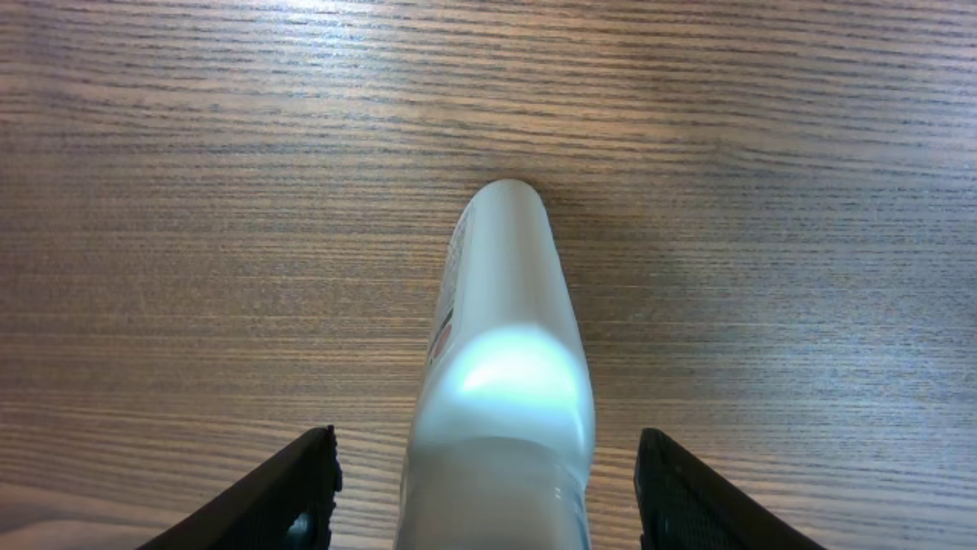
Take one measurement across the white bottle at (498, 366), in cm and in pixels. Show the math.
Real span ≈ 2.7 cm
Edge pixels: (428, 363), (586, 372)
Span in pixels = √((586 − 428)² + (372 − 363)²) = 158 px
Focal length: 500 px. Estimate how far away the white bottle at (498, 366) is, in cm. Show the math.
Depth = focal length × real span ÷ span in pixels = 500 × 2.7 ÷ 158 = 8.5 cm
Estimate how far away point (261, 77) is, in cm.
14.8
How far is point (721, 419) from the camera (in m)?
0.198
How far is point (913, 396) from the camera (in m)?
0.188
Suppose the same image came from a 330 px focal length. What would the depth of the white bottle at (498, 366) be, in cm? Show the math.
Depth = focal length × real span ÷ span in pixels = 330 × 2.7 ÷ 158 = 5.6 cm
